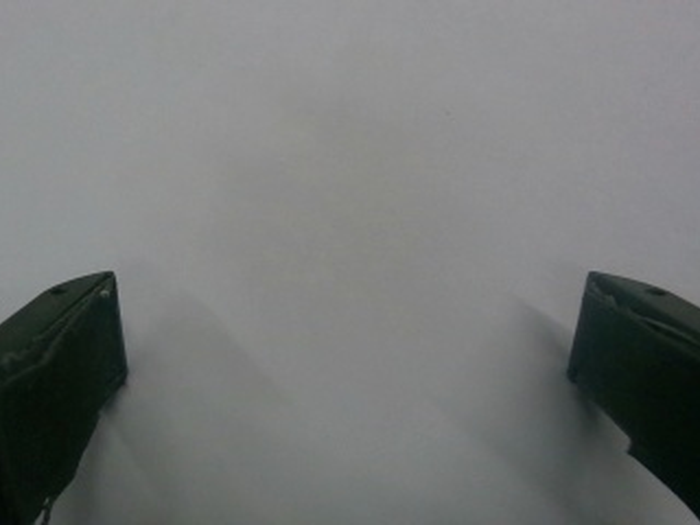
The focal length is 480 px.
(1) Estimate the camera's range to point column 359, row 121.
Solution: 14.2 cm
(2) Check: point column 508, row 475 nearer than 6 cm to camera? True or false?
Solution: False
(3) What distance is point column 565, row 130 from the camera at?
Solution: 14.7 cm
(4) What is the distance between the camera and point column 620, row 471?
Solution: 11.4 cm
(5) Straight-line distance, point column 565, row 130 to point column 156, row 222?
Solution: 12.2 cm
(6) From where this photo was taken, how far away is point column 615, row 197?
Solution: 14.0 cm
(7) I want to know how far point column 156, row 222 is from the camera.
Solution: 12.5 cm
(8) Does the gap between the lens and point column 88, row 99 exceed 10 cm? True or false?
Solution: True
